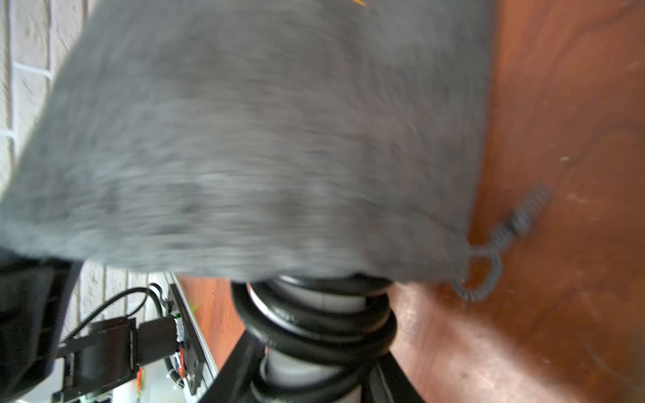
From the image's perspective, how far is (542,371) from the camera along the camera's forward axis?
0.290ft

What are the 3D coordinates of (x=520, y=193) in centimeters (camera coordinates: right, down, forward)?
(8.6, -0.2, 9.3)

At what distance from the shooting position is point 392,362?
0.069 metres

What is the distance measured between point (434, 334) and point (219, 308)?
280mm

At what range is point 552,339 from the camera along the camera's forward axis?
0.087 meters

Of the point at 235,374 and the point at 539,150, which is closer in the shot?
the point at 235,374

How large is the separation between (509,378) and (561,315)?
1.31 inches

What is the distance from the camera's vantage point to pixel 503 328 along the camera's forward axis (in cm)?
9.7

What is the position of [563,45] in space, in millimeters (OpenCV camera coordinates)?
(95, -53, 85)

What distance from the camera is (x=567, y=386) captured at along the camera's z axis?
0.276ft

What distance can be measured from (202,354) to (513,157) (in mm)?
431

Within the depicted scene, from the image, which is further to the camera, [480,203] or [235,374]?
[480,203]

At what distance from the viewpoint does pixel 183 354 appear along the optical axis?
0.386 metres

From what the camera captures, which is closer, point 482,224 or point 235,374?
point 235,374

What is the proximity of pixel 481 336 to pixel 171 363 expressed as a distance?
498 millimetres

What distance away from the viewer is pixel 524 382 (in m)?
0.092

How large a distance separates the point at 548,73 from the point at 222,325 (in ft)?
1.193

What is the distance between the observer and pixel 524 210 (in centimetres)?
9.3

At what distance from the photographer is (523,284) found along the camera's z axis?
0.303ft

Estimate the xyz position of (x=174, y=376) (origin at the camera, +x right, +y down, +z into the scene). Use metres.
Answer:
(-0.242, 0.296, 0.399)

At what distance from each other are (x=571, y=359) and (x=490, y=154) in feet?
0.252
